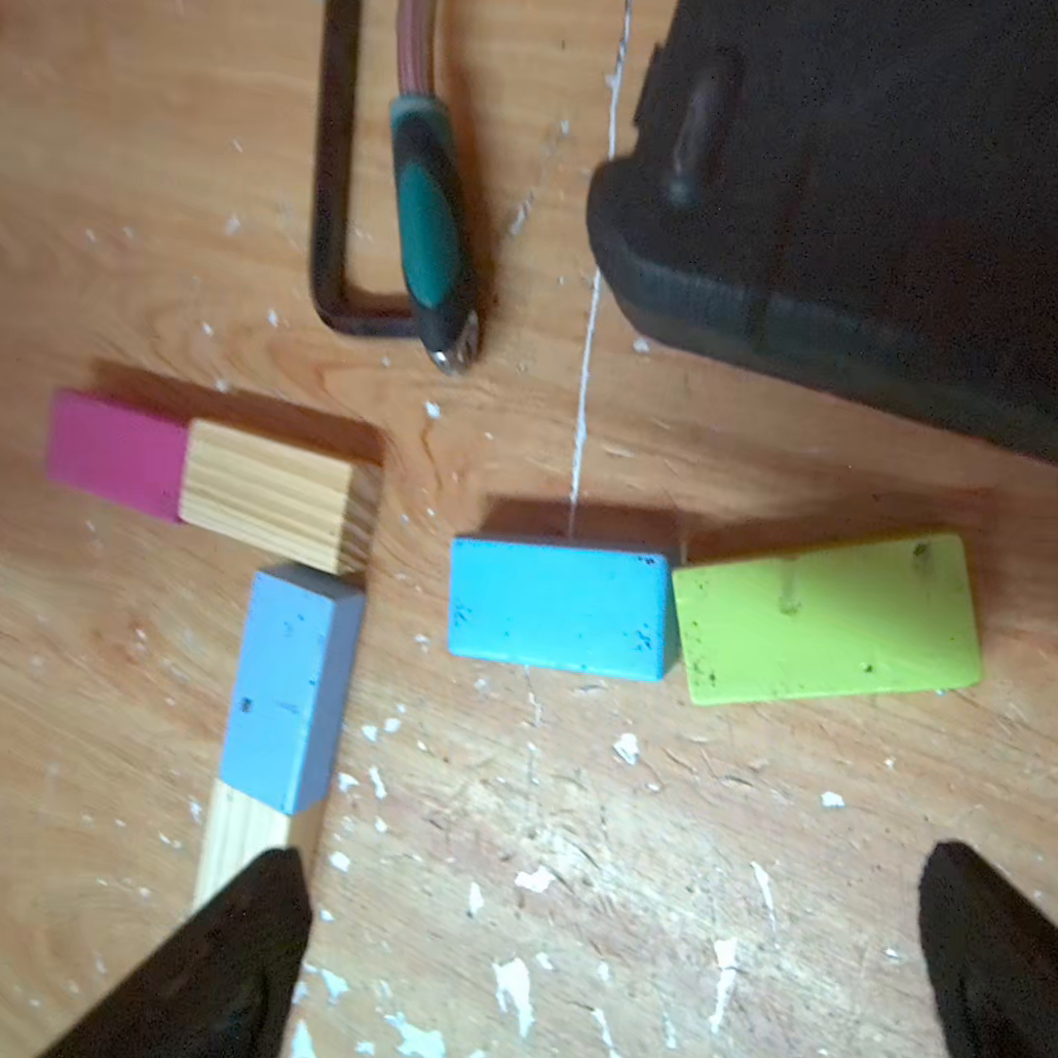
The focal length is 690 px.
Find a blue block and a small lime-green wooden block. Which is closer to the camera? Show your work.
Blue block: pixel (558, 606), depth ≈ 17.0 cm
Small lime-green wooden block: pixel (853, 619), depth ≈ 14.7 cm
Comparison: 14.7 < 17.0
Answer: small lime-green wooden block
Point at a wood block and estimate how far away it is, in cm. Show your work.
Location: (291, 499)
Edges: (262, 547), (292, 445)
Apparent size = √((292 - 262)² + (547 - 445)²) = 106 px
Actual size ≈ 3.0 cm
Depth = focal length · actual size / apparent size = 690 · 3.0 / 106 = 19.5 cm
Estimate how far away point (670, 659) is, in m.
0.166
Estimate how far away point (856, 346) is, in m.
0.108
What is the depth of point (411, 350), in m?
0.200
